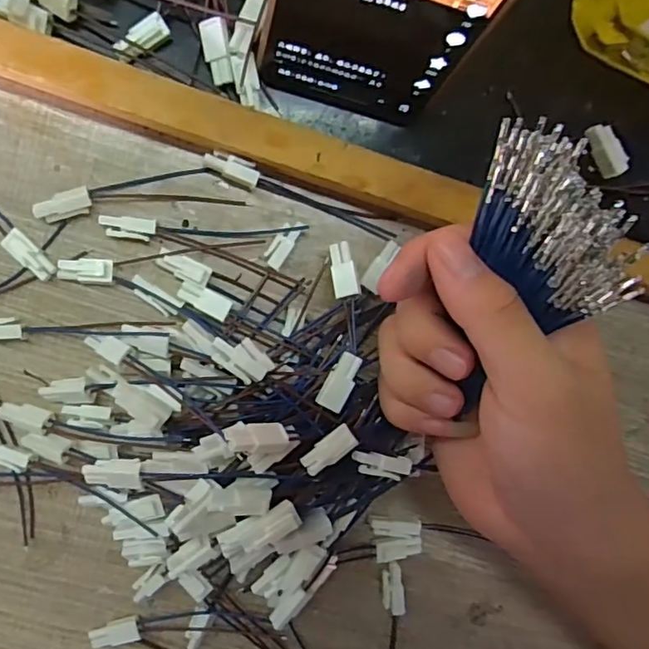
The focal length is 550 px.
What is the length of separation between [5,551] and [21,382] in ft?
0.282

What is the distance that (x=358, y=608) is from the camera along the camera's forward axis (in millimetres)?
285

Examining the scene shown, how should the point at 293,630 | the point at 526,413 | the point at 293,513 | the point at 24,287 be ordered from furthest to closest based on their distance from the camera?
the point at 293,630 → the point at 24,287 → the point at 293,513 → the point at 526,413

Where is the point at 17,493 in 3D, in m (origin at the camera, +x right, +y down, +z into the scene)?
(-0.150, 0.082, 0.245)

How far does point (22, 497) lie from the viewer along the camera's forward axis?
0.245 m

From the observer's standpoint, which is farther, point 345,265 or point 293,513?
point 345,265

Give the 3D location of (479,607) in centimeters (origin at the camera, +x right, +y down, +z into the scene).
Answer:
(8.3, 15.5, 29.9)

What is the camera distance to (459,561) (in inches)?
11.63

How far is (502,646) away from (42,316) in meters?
0.299

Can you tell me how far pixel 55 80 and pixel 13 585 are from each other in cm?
23.6

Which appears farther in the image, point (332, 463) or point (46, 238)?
point (46, 238)

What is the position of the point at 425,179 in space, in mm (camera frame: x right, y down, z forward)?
(43, -63, 258)

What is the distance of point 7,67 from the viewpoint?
219 millimetres

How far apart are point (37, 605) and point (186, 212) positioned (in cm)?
20.9

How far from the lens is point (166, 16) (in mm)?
253

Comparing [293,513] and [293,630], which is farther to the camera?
[293,630]

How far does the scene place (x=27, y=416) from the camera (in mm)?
237

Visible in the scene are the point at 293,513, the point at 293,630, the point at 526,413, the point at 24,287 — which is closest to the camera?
the point at 526,413

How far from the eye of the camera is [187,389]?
0.239 metres

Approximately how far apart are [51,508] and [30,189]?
0.152 metres

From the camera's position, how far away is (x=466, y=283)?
0.608 ft

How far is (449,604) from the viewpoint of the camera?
29.7cm

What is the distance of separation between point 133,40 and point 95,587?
0.259 m
